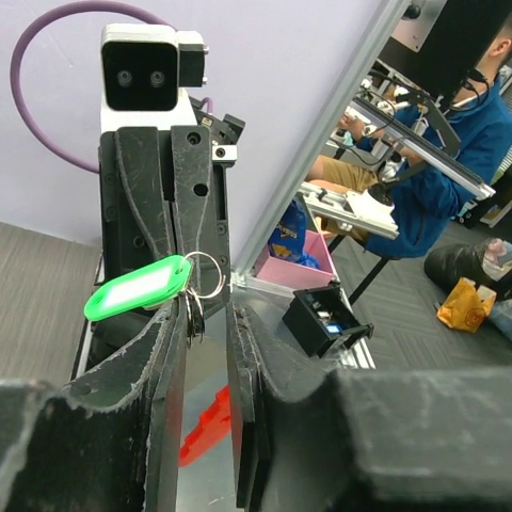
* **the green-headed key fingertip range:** 3 centimetres
